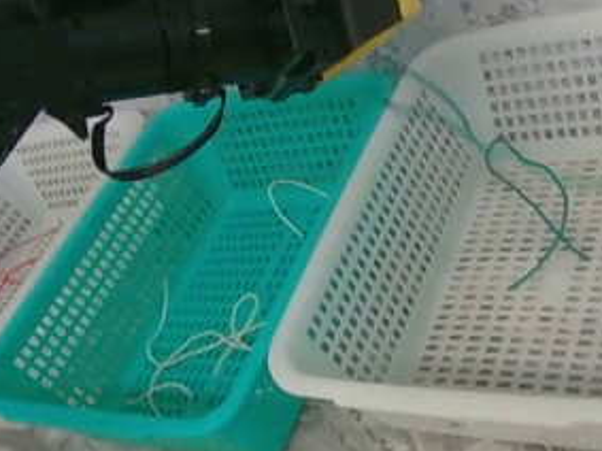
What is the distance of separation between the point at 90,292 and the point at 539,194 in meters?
0.385

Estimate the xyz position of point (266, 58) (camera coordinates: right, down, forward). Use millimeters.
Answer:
(-17, -85, 447)

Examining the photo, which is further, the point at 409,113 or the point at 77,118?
the point at 409,113

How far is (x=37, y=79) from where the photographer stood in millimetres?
383

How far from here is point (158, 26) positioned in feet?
1.371

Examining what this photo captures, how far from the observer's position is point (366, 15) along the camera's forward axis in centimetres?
44.7

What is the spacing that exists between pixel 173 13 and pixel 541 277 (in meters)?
0.324

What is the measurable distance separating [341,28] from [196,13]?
0.073 metres

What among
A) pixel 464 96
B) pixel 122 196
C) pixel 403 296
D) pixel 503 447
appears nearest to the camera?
pixel 503 447

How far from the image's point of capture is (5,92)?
1.234 feet

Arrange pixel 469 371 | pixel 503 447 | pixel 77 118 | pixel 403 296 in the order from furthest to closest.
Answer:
1. pixel 403 296
2. pixel 469 371
3. pixel 503 447
4. pixel 77 118

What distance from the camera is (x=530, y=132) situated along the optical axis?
692mm

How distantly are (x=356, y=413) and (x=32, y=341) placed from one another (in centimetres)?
27.2

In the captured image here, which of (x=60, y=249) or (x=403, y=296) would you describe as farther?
(x=60, y=249)

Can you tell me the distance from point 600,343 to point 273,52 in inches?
11.09

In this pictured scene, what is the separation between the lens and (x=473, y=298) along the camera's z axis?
24.06 inches

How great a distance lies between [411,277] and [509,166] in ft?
0.491

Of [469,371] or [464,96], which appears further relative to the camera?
[464,96]

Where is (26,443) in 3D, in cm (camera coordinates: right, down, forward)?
(-24.1, 19.2, 73.4)

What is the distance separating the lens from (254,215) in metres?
0.819

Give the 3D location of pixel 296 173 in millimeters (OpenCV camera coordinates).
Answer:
(-3, -47, 798)

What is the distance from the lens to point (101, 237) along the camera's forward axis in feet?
2.446

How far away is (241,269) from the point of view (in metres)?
0.769
